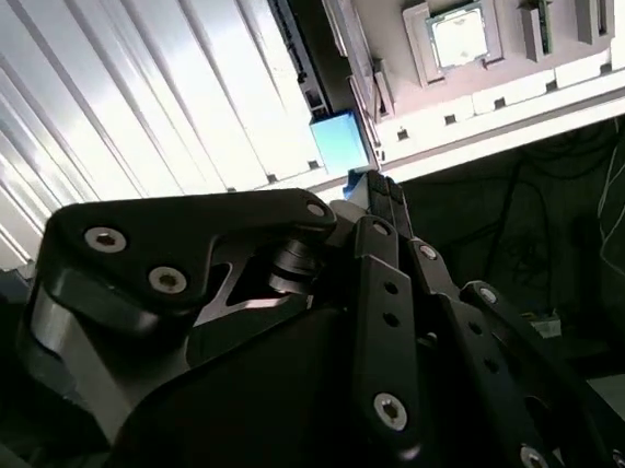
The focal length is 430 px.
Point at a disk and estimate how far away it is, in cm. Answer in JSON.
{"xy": [338, 141], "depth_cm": 19.7}
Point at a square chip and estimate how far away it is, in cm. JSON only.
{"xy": [455, 33], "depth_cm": 29.9}
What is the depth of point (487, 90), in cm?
33.7
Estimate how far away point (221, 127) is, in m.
0.362
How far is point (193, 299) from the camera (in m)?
0.072
